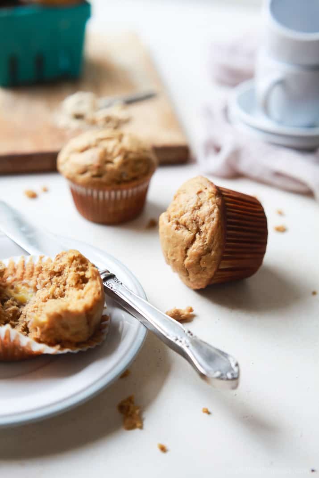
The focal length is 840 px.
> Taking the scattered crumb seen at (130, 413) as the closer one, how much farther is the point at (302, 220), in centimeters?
The point at (302, 220) is farther by 16.7 centimetres.
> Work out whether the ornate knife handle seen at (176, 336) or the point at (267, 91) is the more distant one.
The farther one is the point at (267, 91).
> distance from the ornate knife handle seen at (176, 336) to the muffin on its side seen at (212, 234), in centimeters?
About 7.8 centimetres.
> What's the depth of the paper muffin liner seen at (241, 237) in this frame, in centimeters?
The camera is 51.4 centimetres from the paper muffin liner seen at (241, 237).
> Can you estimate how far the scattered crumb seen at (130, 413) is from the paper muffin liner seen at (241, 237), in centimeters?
I get 13.1 centimetres.
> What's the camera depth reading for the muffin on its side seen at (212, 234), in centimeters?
I'd say 50.1 centimetres.
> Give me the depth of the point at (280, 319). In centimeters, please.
Around 51.8 centimetres.
